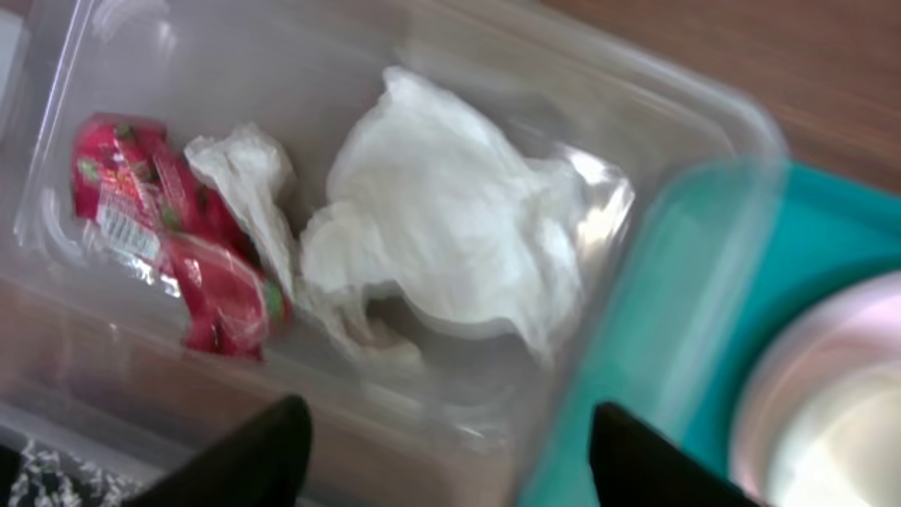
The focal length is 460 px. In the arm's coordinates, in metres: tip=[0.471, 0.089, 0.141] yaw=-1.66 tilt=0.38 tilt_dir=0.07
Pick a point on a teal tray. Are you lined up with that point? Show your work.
Teal tray: at (834, 247)
Where the gripper would land: (465, 309)
Error right in the picture ≈ 0.179 m
Error up in the picture ≈ 0.029 m
Picture right, in the arm's axes = (cos(yaw), sin(yaw)) = (cos(-1.66), sin(-1.66)) = (-0.089, -0.996)
Picture up, in the arm's axes = (-sin(yaw), cos(yaw)) = (0.996, -0.089)
Move = error right × picture right + error up × picture up = 0.179 × (-0.089, -0.996) + 0.029 × (0.996, -0.089) = (0.013, -0.181) m
Target = tip + move = (0.471, 0.089) + (0.013, -0.181) = (0.484, -0.092) m
Length of the move = √(0.013² + (-0.181)²) = 0.181 m
Lined up (within 0.02 m)? 0.181 ≥ 0.02, so no
